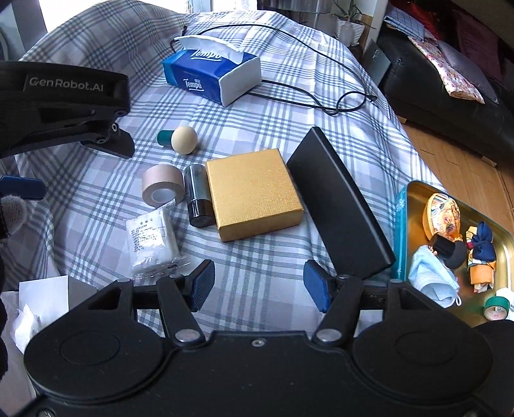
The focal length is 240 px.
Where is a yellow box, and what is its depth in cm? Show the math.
Position in the image: (254, 194)
Endpoints: (212, 202), (293, 185)
Size in pixels = sqrt((293 - 212)^2 + (202 - 185)^2) = 83 px
Real size: about 8.3 cm
Distance = focal length * real size / size in pixels = 240 * 8.3 / 83 = 24.0 cm
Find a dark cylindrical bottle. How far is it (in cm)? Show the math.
Position in the image: (199, 199)
Endpoints: (186, 197), (210, 193)
Size in pixels = sqrt((210 - 186)^2 + (197 - 193)^2) = 24 px
Real size: about 2.7 cm
Distance = focal length * real size / size in pixels = 240 * 2.7 / 24 = 27.0 cm
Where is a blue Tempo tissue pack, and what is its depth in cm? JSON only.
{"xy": [206, 71], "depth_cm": 32.7}
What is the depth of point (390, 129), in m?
0.40
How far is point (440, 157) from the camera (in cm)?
92.6
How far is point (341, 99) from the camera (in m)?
0.40
